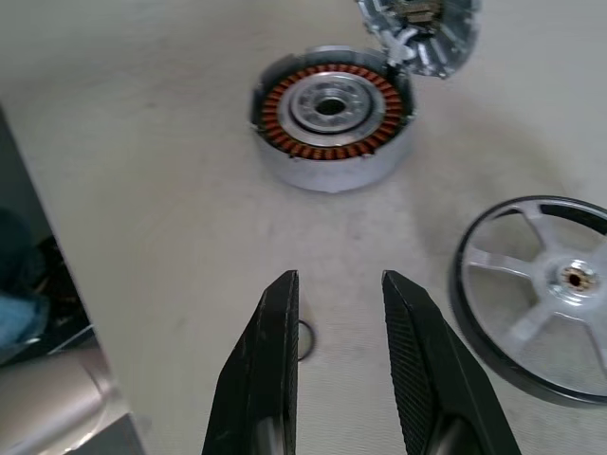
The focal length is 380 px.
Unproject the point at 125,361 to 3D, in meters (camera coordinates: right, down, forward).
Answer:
(-0.079, 0.062, 0.167)

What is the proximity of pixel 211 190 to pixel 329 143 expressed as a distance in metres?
0.072

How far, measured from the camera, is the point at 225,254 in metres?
0.192

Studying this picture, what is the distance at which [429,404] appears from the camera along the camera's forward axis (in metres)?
0.064

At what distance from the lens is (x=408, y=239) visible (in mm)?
187

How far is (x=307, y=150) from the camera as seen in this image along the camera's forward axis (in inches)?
7.65

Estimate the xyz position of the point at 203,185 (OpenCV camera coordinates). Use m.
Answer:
(-0.056, -0.023, 0.216)

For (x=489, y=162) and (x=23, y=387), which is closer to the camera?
(x=489, y=162)

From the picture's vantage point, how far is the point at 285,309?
0.082 metres

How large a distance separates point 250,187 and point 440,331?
6.10 inches

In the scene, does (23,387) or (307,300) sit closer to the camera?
(307,300)

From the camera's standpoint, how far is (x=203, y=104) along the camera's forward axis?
0.826ft

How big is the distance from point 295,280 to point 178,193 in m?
0.138

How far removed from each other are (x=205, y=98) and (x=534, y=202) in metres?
0.205

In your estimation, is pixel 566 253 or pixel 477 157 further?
pixel 477 157

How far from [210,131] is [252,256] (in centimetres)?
9.6

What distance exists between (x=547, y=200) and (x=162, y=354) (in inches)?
7.21

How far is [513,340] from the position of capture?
0.143 meters

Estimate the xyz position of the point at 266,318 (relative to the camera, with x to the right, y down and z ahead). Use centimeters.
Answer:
(-0.7, 2.0, 7.9)

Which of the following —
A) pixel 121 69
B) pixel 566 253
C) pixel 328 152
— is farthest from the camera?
pixel 121 69

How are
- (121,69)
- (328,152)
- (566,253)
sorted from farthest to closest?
(121,69) > (328,152) > (566,253)

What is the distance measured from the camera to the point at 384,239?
0.620 ft

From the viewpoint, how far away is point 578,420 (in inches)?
5.54
